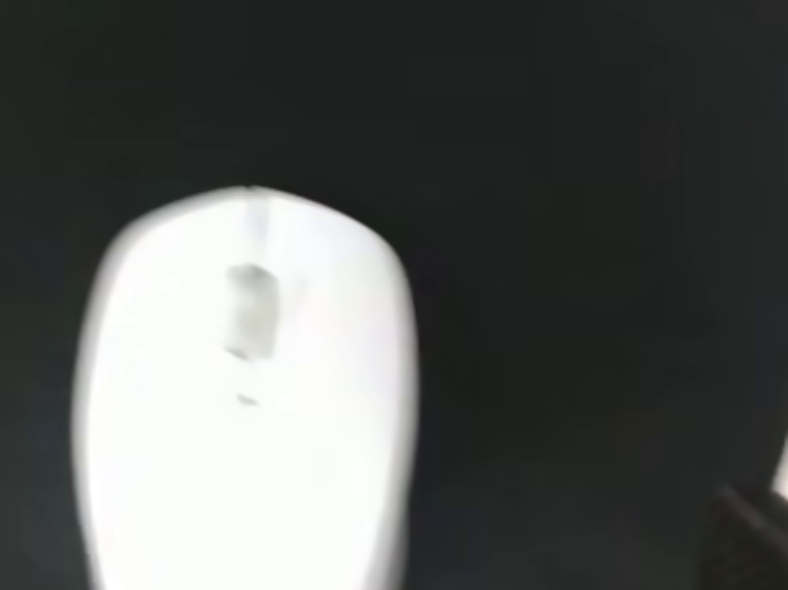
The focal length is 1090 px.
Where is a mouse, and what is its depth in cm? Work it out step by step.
Location: (245, 423)
Endpoints: (72, 442), (414, 442)
Size in pixels = 414 - 72 = 342 px
Real size: about 6.8 cm
Depth = focal length * real size / size in pixels = 1090 * 6.8 / 342 = 21.7 cm
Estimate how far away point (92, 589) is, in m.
0.223
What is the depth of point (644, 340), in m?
0.221
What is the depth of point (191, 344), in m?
0.216
